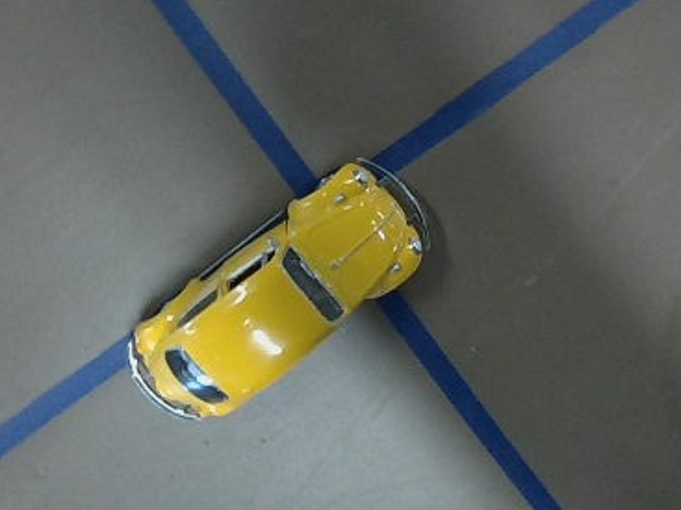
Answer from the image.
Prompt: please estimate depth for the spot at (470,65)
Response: 30.7 cm

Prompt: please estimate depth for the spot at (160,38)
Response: 30.0 cm

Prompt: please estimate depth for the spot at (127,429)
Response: 33.2 cm

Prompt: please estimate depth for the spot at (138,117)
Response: 30.6 cm

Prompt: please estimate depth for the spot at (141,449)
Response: 33.4 cm

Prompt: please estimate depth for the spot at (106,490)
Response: 33.7 cm

